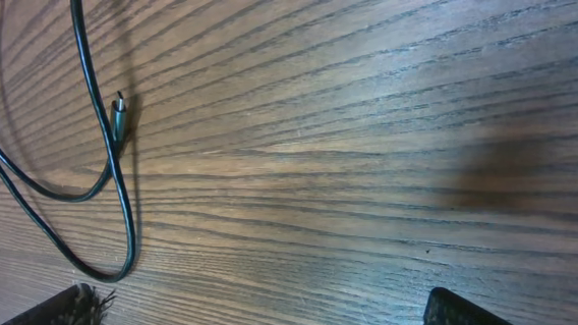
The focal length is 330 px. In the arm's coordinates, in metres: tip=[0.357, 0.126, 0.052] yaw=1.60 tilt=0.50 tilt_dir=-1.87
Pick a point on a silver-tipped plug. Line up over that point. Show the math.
Silver-tipped plug: pixel (119, 110)
Going straight down, the gripper lands at: (330, 228)
Offset right in the picture ≈ -0.127 m
Offset up in the picture ≈ 0.048 m
Picture right, in the arm's axes = (cos(yaw), sin(yaw)) = (cos(1.60), sin(1.60)) = (-0.029, 1.000)
Picture up, in the arm's axes = (-sin(yaw), cos(yaw)) = (-1.000, -0.029)
Move = offset right * picture right + offset up * picture up = -0.127 * (-0.029, 1.000) + 0.048 * (-1.000, -0.029) = (-0.044, -0.128) m
Goal = tip + move = (0.357, 0.126) + (-0.044, -0.128) = (0.313, -0.002) m
Distance to move = sqrt((-0.044)^2 + (-0.128)^2) = 0.135 m
Already lined up (within 0.02 m)? 0.135 >= 0.02, so no
